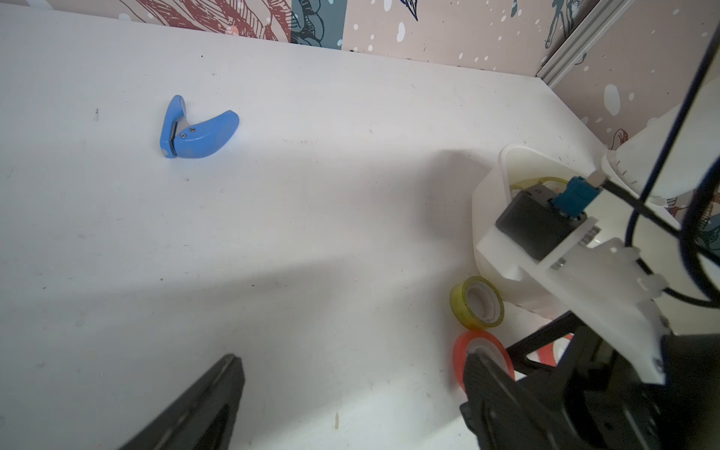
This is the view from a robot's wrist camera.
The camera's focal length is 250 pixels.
in the cam frame, jaws up or down toward the blue cutter
Format: JSON -> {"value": "up"}
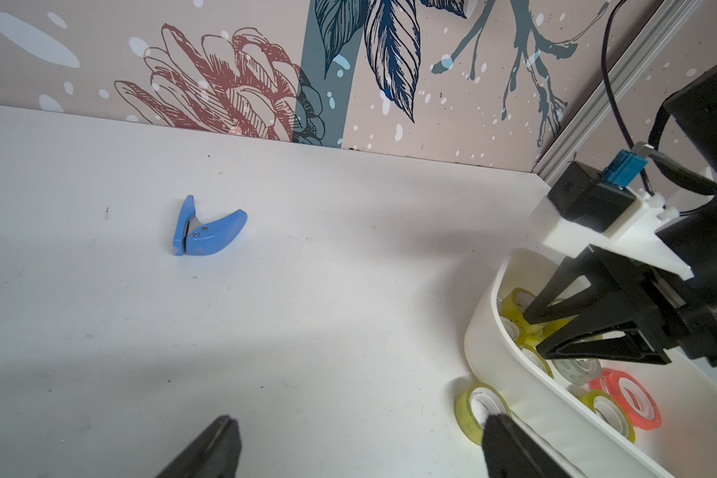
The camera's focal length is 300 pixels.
in the cam frame, jaws up or down toward the white storage box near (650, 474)
Format: JSON -> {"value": "down"}
